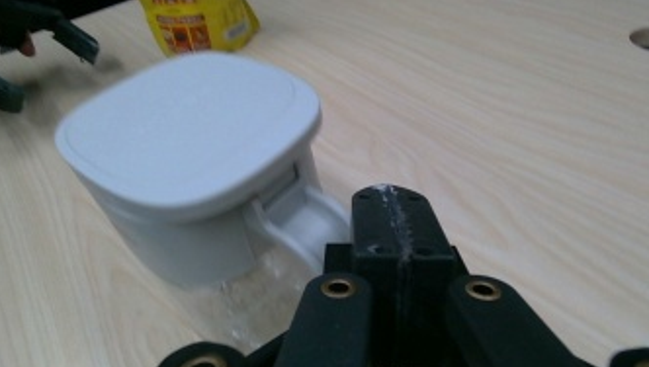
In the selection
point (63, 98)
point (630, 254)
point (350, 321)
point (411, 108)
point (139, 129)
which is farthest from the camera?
point (63, 98)

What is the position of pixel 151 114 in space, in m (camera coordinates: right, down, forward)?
(-0.061, -0.024, 0.152)

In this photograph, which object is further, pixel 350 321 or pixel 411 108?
pixel 411 108

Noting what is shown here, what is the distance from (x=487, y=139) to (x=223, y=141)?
209 millimetres

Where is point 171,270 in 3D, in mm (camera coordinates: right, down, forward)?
(-52, 30, 147)

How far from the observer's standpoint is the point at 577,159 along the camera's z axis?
0.859ft

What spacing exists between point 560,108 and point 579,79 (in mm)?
46

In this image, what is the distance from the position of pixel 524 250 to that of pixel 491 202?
38 millimetres

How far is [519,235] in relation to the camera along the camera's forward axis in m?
0.23

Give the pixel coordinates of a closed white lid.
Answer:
(186, 129)

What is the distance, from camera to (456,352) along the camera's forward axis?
0.226 feet

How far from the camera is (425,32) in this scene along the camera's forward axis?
41.3 cm

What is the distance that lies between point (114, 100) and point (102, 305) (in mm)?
127

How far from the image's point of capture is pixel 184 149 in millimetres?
135

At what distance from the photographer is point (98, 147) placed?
14.0 cm

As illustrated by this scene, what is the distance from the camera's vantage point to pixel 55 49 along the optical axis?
0.50 meters

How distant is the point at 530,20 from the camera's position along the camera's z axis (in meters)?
0.40

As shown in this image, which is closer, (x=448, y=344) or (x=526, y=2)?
(x=448, y=344)
